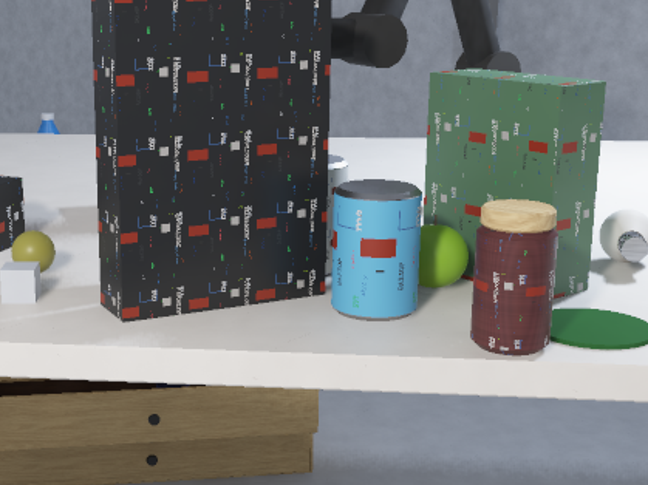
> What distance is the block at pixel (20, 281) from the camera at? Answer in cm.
101.7 cm.
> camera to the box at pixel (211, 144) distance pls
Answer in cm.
98.0 cm.
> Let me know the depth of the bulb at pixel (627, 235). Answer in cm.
116.0 cm.
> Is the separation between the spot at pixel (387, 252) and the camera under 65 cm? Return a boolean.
False
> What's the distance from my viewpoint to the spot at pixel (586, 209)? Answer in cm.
107.9 cm.
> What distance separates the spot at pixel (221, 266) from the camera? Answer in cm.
101.0 cm.
